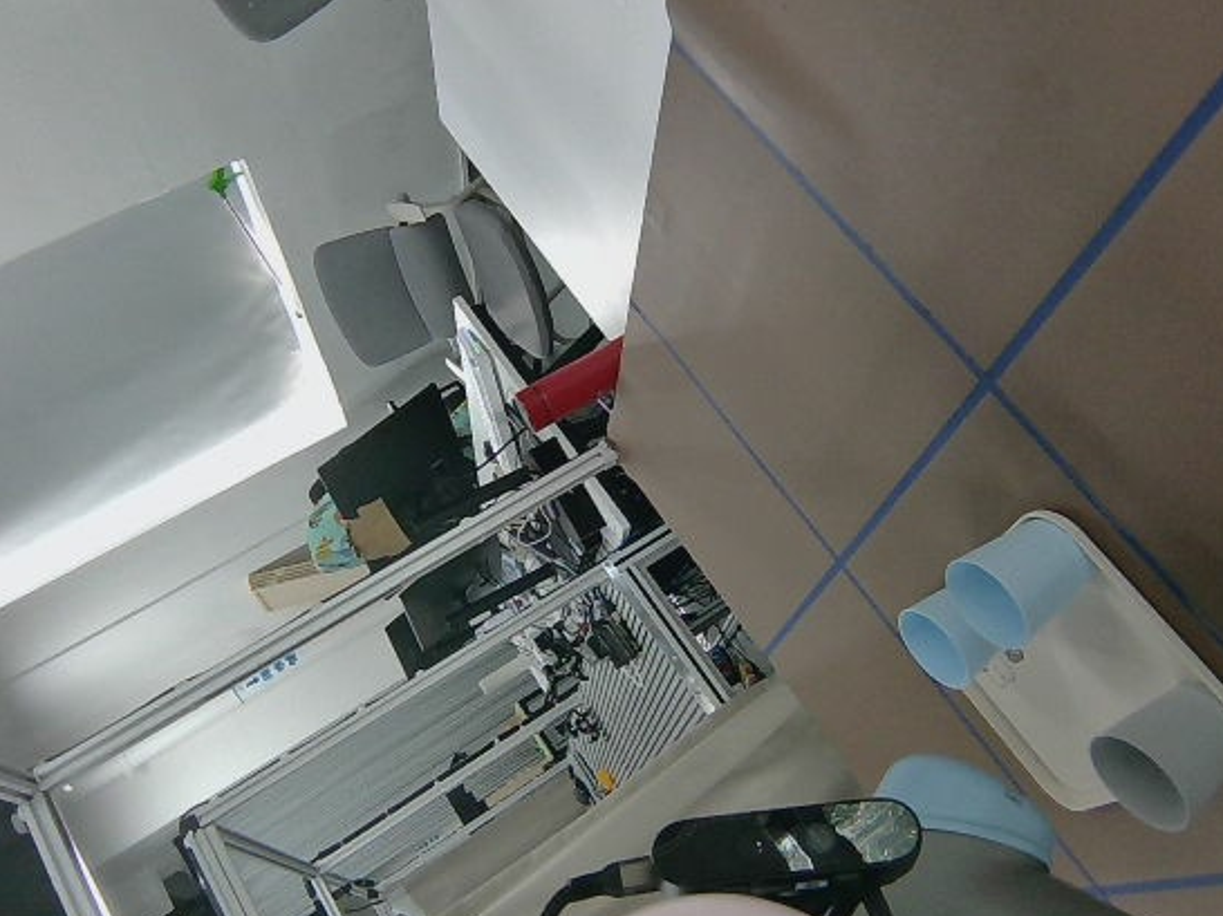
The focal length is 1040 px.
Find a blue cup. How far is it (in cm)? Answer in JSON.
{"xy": [1022, 578], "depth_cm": 72.8}
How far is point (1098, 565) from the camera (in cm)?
74.3
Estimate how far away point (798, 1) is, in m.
0.727
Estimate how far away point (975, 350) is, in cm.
75.6
